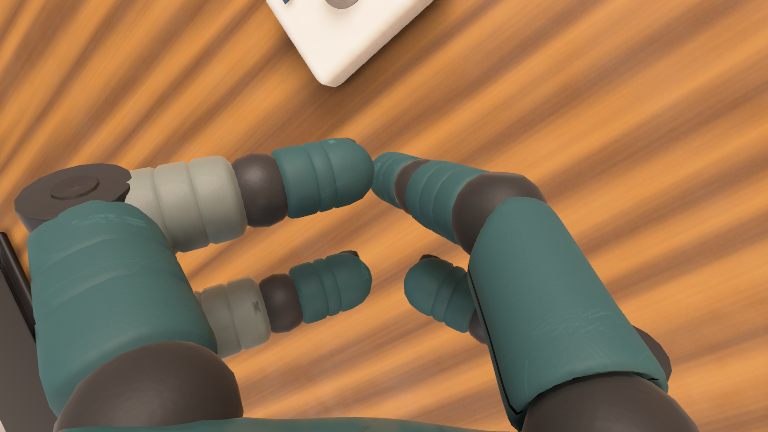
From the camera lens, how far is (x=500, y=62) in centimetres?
28.2

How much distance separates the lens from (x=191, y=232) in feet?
0.245

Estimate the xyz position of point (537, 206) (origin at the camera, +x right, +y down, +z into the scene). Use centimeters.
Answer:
(2.7, -0.2, 6.9)

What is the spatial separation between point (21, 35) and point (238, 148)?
1.086ft

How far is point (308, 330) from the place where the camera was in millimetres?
384

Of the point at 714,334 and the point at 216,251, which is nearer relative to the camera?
the point at 714,334

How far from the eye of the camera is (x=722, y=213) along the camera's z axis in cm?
25.0

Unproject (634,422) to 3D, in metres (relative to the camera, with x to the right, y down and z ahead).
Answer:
(0.026, 0.021, 0.041)

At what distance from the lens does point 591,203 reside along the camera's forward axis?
0.276 metres

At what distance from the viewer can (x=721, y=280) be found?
25.6cm

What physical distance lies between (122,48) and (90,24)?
0.052 meters

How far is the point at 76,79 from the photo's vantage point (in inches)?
17.42

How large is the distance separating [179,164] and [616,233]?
0.922 feet

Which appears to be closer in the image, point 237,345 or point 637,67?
point 237,345

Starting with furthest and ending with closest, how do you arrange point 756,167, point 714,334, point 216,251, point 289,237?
point 216,251, point 289,237, point 714,334, point 756,167

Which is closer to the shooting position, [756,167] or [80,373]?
[80,373]

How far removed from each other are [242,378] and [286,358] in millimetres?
68

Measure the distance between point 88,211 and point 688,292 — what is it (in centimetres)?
32.4

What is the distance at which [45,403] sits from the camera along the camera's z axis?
1.806ft

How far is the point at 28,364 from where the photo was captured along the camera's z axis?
21.62 inches

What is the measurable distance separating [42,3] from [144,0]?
157mm

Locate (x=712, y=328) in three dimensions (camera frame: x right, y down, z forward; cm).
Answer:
(21.7, 7.4, 26.3)

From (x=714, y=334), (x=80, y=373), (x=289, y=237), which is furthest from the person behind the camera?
(x=289, y=237)
